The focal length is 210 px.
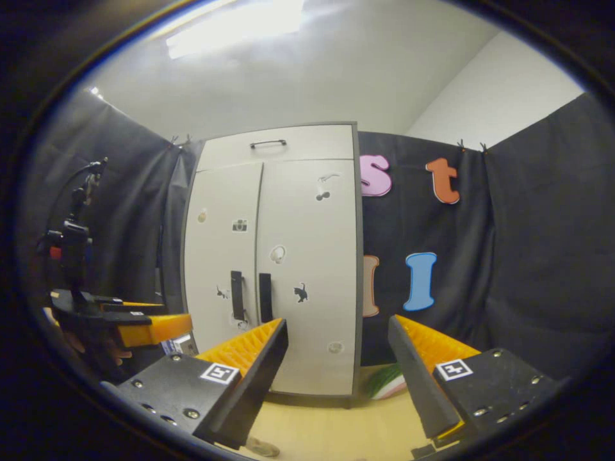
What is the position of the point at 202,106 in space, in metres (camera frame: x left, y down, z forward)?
(1.261, -1.585, 1.704)

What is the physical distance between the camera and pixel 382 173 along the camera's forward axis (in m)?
0.876

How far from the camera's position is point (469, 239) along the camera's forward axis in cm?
76.9

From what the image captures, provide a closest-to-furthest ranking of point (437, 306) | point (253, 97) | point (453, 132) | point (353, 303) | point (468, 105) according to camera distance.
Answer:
point (353, 303)
point (437, 306)
point (468, 105)
point (453, 132)
point (253, 97)

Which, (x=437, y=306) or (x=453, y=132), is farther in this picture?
(x=453, y=132)

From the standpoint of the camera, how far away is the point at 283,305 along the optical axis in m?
0.495

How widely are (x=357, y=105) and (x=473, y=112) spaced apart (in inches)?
51.54

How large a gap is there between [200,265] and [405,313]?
0.851 metres

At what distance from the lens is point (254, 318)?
498 millimetres

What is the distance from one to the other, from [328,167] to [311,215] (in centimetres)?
16.2

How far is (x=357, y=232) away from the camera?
499mm

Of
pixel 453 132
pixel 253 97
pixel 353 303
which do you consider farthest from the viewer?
pixel 253 97

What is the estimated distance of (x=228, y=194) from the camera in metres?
0.564

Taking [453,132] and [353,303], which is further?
[453,132]

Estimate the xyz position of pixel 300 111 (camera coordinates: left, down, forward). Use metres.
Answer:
(0.138, -1.577, 2.027)

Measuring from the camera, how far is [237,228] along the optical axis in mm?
544

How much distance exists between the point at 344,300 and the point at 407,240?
51.1 cm

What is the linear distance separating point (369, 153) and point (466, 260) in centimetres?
76.7

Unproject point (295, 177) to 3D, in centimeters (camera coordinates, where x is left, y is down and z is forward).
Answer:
(3.5, -16.6, 54.7)

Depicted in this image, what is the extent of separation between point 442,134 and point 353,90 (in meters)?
1.039

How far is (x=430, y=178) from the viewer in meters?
0.858

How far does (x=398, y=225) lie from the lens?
0.834m

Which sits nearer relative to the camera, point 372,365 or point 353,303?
point 353,303
